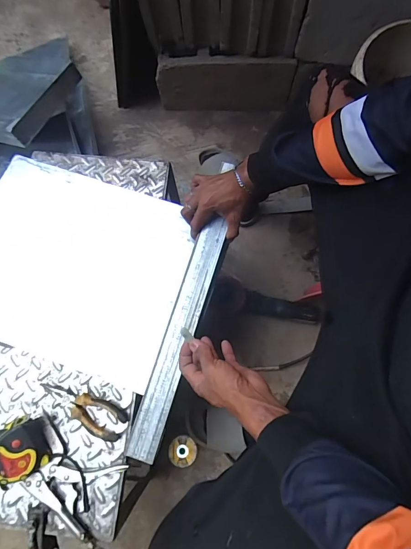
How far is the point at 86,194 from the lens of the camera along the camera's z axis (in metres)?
0.701

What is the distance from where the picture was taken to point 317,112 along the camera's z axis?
0.493 metres

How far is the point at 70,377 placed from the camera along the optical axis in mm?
606

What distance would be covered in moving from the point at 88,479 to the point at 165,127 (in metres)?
0.995

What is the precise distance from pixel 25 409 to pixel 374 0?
1.118m

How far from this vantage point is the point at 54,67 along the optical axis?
0.934 metres

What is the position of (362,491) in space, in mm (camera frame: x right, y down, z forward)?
(147, 201, 322)

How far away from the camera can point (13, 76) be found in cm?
102.7

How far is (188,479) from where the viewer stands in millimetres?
836

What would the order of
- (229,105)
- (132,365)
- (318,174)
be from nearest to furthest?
(318,174) → (132,365) → (229,105)

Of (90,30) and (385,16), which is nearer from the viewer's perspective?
(385,16)

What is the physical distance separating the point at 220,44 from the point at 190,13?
107mm

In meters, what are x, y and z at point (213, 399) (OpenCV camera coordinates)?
(0.012, 0.166, 0.460)

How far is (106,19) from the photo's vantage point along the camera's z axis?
1252 mm

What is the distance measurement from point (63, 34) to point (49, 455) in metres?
1.339

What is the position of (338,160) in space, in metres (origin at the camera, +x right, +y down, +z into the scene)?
(0.178, -0.153, 0.441)

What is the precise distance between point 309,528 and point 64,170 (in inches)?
28.37

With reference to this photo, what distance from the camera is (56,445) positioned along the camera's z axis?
0.574m

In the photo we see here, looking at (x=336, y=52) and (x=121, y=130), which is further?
(x=121, y=130)

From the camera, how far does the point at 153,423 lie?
55.8 cm

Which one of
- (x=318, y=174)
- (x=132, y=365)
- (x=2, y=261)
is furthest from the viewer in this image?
(x=2, y=261)

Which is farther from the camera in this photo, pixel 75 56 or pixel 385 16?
pixel 75 56

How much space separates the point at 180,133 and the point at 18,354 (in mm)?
827
